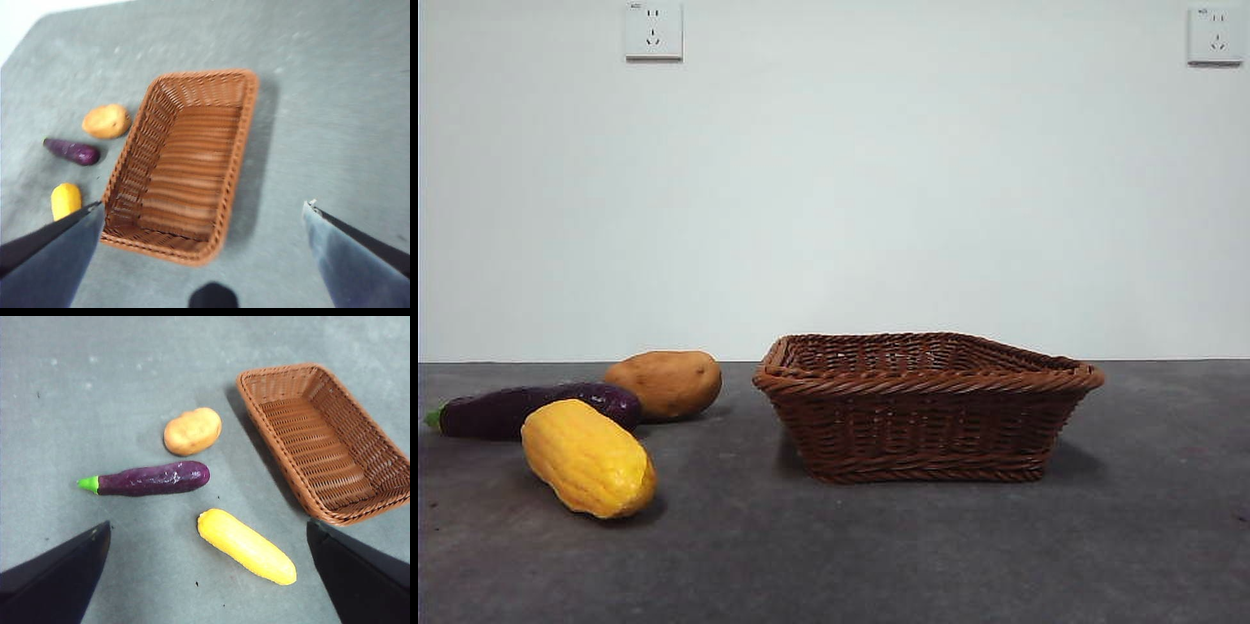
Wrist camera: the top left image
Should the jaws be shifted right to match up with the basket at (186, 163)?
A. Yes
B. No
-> B
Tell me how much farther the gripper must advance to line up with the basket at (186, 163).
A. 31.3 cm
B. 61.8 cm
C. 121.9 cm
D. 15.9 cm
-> A
